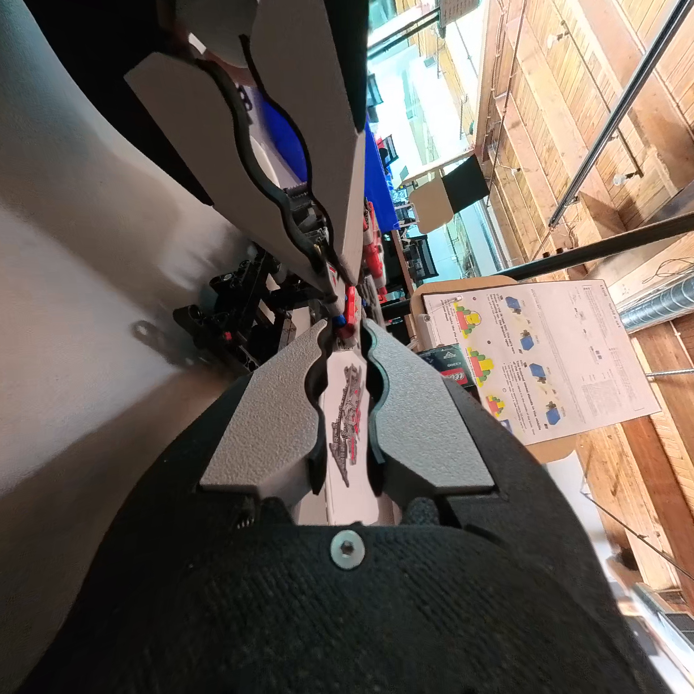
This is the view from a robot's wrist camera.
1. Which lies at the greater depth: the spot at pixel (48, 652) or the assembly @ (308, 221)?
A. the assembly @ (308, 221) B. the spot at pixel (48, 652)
A. the assembly @ (308, 221)
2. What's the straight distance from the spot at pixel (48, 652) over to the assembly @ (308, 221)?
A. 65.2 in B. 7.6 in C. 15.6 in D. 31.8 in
B. 7.6 in
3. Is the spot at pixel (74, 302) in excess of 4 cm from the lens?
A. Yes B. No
A. Yes
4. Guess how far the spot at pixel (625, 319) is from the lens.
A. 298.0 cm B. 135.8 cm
A. 298.0 cm
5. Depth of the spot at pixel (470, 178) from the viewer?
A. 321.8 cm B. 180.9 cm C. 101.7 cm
B. 180.9 cm
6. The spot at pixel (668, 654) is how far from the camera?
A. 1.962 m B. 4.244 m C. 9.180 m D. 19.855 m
B. 4.244 m
